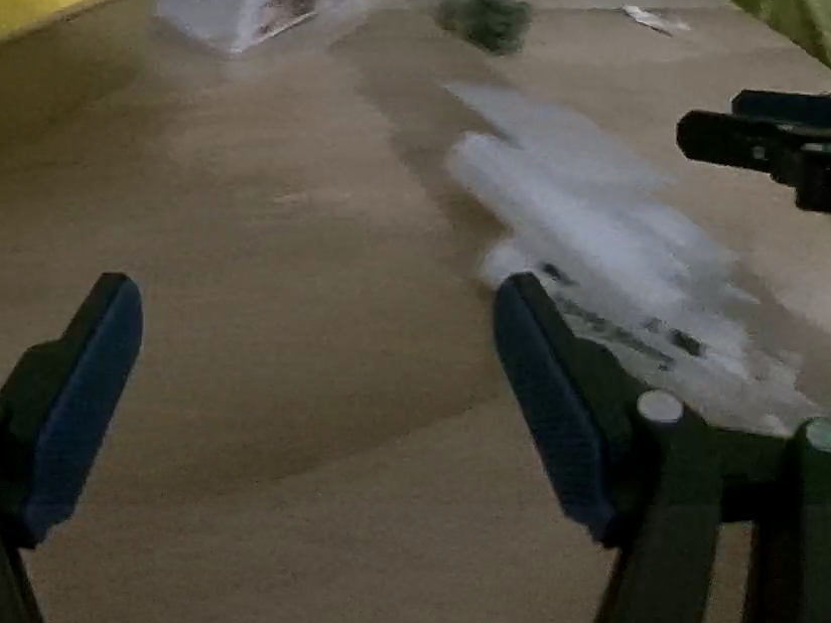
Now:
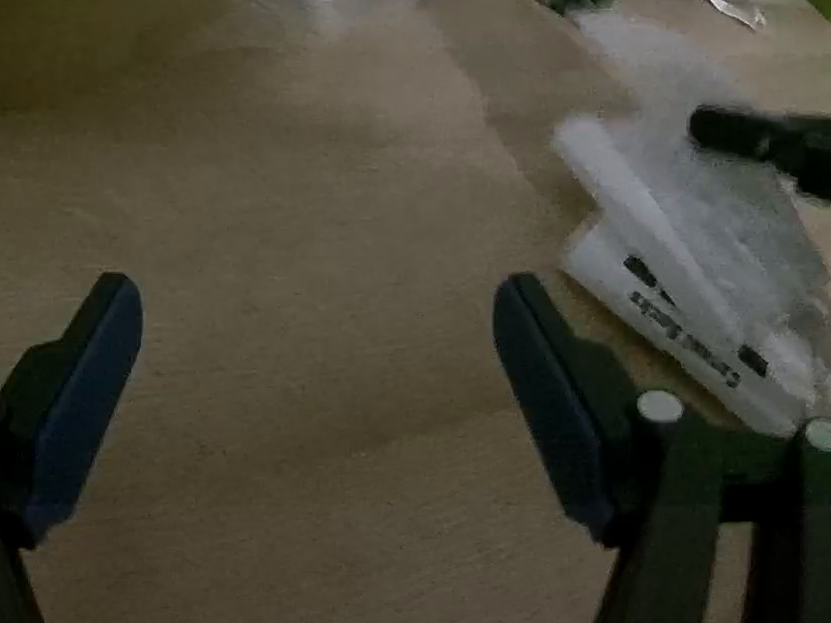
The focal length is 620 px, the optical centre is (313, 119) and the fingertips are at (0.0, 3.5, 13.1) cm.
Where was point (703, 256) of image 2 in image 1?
[622, 260]
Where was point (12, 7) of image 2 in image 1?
out of view
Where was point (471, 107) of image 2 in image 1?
[386, 139]
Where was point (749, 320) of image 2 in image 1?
[678, 315]
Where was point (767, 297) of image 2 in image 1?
[692, 293]
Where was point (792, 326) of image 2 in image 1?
[723, 319]
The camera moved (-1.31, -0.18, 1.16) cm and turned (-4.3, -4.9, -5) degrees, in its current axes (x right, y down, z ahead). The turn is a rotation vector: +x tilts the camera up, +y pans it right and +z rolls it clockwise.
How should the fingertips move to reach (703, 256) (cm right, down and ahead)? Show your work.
Same point in image 1: (622, 260)
Lens distortion: too large to triangulate
Depth by eye ≈ 18.7 cm
Right of the camera ≈ 14.1 cm
Down from the camera ≈ 4.9 cm
Offset = (right, down, depth) - fingertips = (14.1, 4.9, 18.7) - (0.0, 3.5, 13.1) = (14.1, 1.4, 5.6) cm
Between the fingers? no
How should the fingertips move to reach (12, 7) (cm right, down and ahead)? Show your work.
Same point in image 1: out of view, so can't triangulate
Depth by eye ≈ 18.3 cm
Right of the camera ≈ -9.8 cm
Down from the camera ≈ -3.7 cm
Offset = (right, down, depth) - fingertips = (-9.8, -3.7, 18.3) - (0.0, 3.5, 13.1) = (-9.8, -7.2, 5.2) cm
Between the fingers? no
